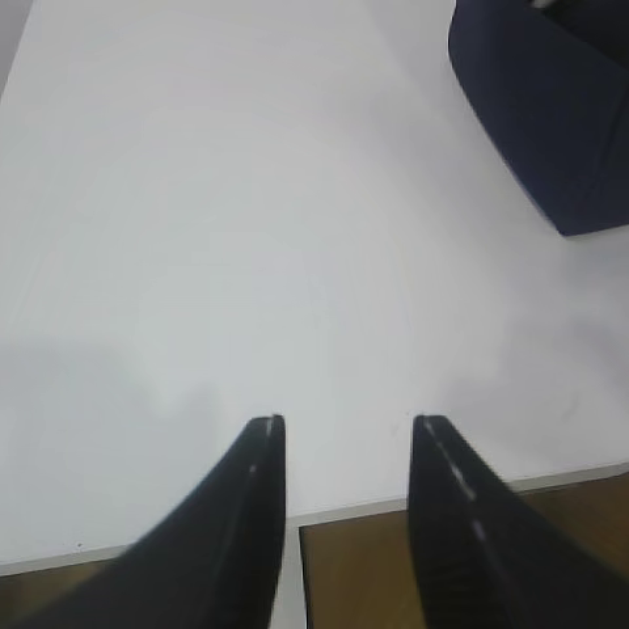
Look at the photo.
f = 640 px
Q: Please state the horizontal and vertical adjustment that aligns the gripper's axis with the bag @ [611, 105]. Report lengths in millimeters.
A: right: 142 and up: 42
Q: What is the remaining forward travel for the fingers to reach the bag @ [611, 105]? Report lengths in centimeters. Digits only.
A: 25.7
